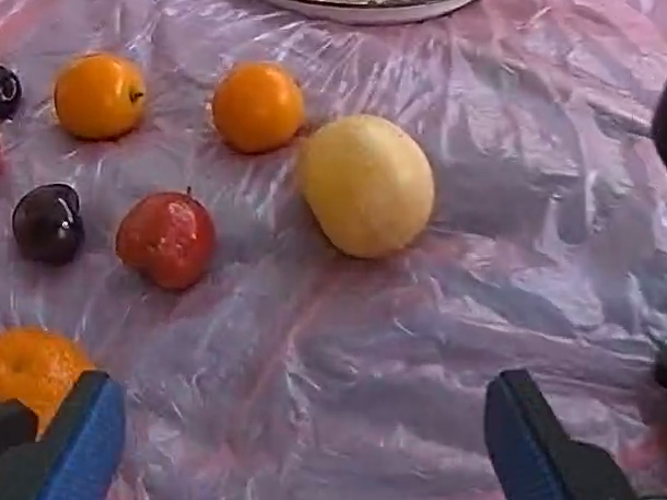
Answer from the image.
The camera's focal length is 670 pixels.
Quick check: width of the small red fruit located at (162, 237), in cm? 3.3 cm or so.
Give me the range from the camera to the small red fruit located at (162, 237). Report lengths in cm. Roughly 22.4 cm.
